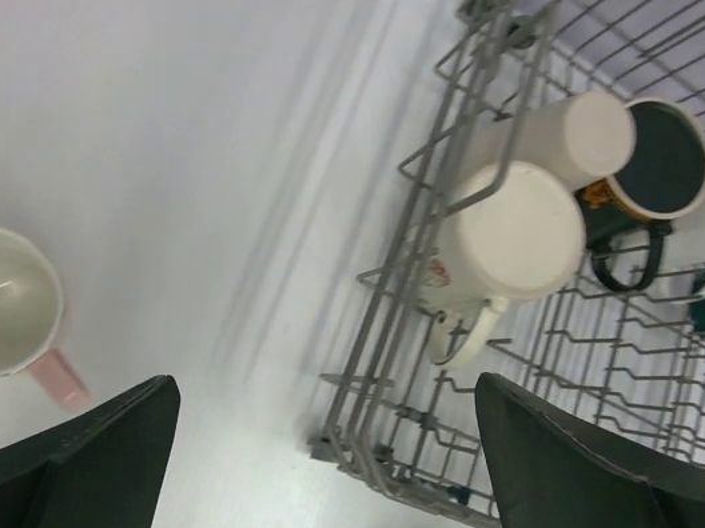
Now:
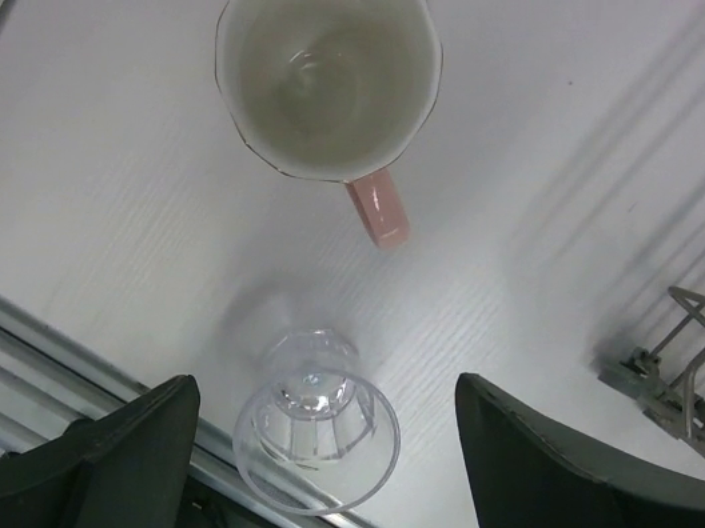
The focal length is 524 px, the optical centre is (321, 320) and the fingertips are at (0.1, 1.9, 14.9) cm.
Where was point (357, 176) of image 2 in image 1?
[24, 363]
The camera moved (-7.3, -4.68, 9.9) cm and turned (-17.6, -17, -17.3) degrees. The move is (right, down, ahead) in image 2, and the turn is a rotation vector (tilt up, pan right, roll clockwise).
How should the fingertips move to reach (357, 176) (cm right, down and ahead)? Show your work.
In image 1: (24, 363)
Lens distortion: small
Without the rotation = (24, 363) rotated by (17.6, 17, 17.3) degrees = (219, 142)
Shift in x = 219 - 357 = -138 px
Pixels from centre = 219 - 321 = -102 px
Depth = (focal length × move right - pixels from centre × move ahead) / shift = (524 × (-7.3) - (-102) × 9.9) / (-138) = (-3825.2 - (-1009.8)) / (-138) = -2815.4 / (-138) = 20.4 cm
Right of the camera = (x - centre x) × depth / focal length = (357 - 321) × 20.4 / 524 = 1.4 cm
Down from the camera = (y - centre y) × depth / focal length = (176 - 320) × 20.4 / 524 = -5.6 cm
Offset = (right, down, depth) - fingertips = (1.4, -5.6, 20.4) - (0.1, 1.9, 14.9) = (1.3, -7.5, 5.5) cm
If I closed now, would that point be between the fingertips? no
